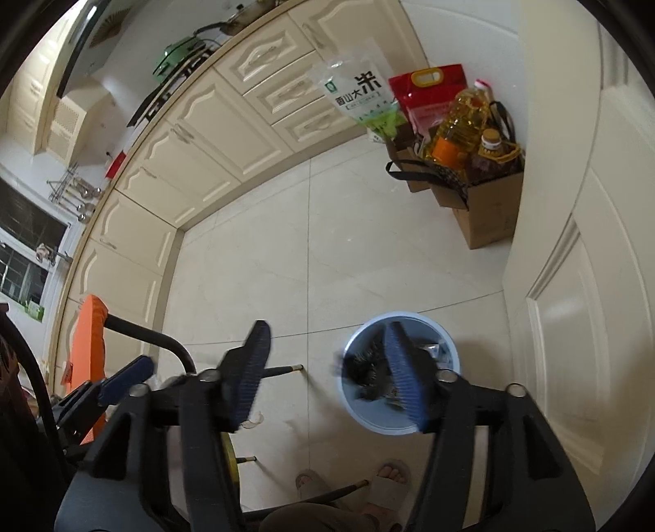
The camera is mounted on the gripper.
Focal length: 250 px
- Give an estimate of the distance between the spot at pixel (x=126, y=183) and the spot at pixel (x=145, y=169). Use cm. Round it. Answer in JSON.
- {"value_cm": 25}
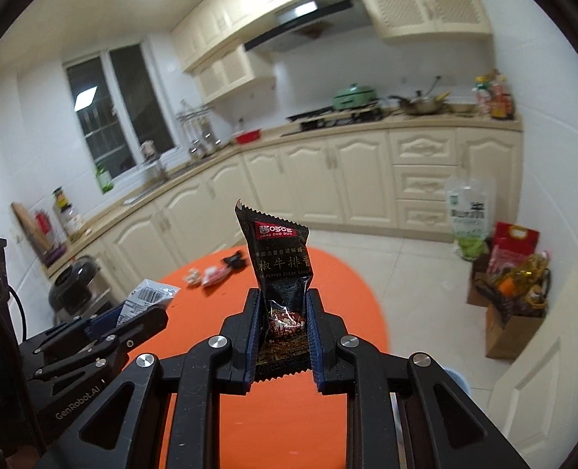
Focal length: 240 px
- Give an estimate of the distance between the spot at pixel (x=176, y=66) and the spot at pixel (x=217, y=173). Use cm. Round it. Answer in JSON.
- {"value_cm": 138}
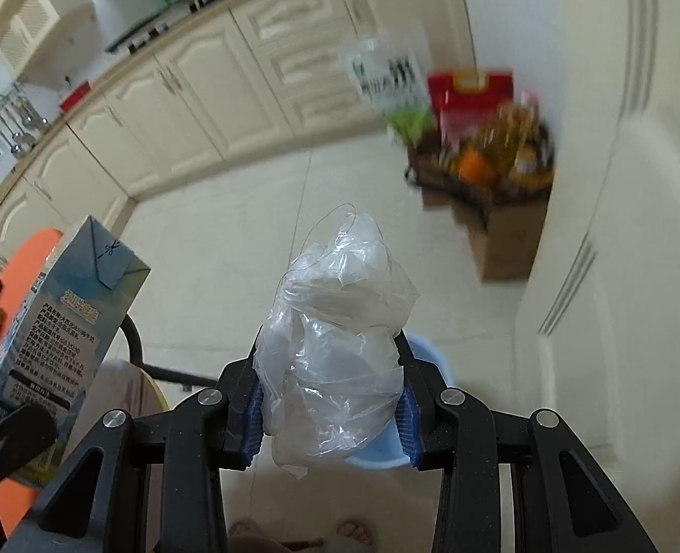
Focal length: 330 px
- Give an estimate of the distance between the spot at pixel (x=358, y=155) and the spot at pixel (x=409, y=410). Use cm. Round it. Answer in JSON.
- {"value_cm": 132}
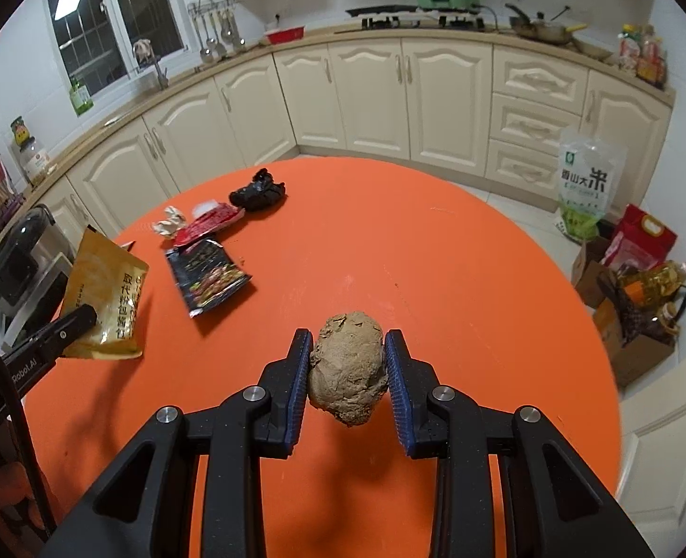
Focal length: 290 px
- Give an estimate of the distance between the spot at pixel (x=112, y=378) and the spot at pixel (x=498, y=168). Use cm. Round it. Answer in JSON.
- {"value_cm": 147}
